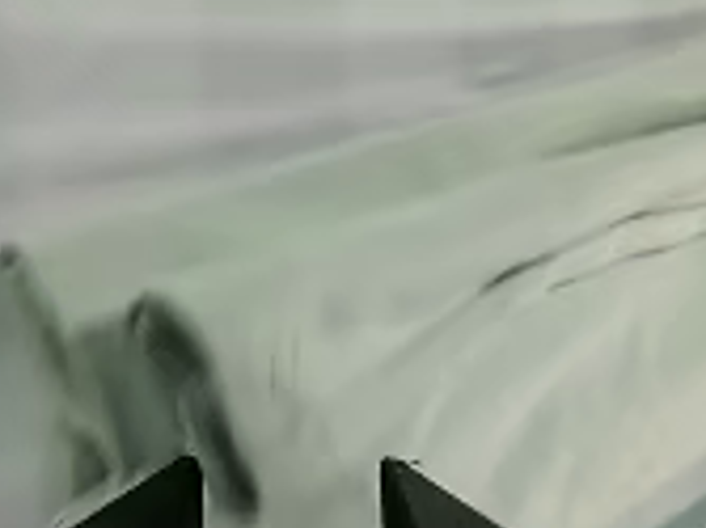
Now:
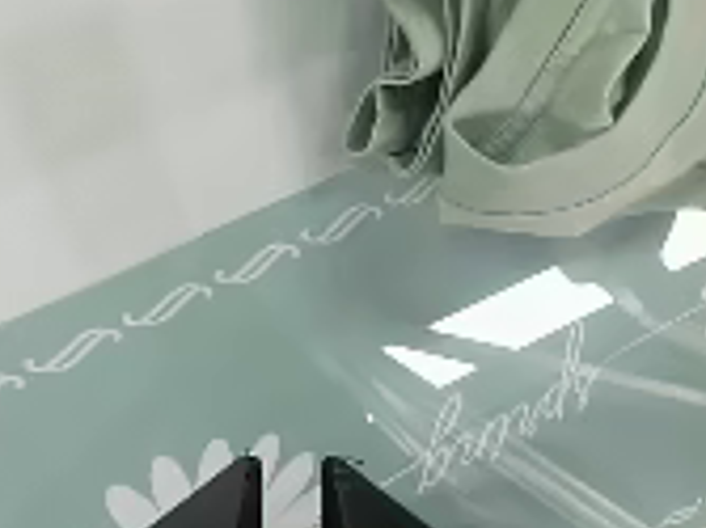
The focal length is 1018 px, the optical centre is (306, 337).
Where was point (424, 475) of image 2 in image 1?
out of view
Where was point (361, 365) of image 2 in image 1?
out of view
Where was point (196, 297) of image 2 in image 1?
out of view
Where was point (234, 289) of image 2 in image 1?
out of view
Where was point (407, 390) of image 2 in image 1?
out of view
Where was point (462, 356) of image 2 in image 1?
out of view
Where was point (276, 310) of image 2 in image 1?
out of view
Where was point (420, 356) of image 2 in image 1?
out of view
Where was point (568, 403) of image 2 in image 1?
out of view
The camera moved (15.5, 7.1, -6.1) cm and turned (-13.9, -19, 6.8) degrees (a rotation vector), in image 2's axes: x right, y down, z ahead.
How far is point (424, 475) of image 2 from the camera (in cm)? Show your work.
Same point in image 1: out of view, so can't triangulate
Depth ≈ 41.9 cm
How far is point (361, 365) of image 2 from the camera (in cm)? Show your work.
Same point in image 1: out of view, so can't triangulate
Depth ≈ 38.5 cm
